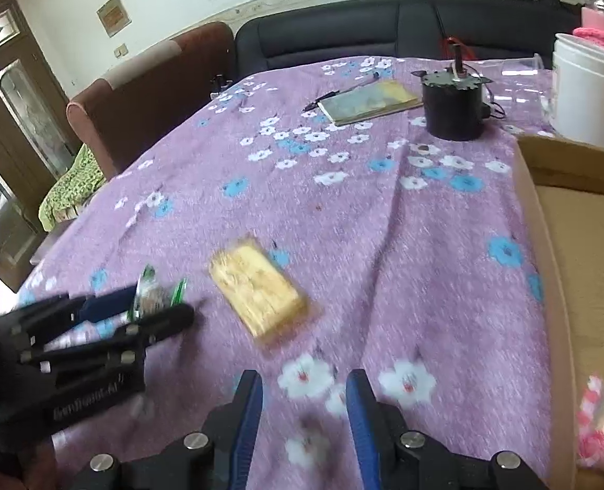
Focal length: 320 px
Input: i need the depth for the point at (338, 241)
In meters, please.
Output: 0.205 m or so.
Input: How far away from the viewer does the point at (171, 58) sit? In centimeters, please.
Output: Depth: 124.0 cm.
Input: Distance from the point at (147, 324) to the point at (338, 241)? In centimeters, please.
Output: They're about 12.6 cm apart.
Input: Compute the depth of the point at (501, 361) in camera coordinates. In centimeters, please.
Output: It's 12.2 cm away.
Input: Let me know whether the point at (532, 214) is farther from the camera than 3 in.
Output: yes
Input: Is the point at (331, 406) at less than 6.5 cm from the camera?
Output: no
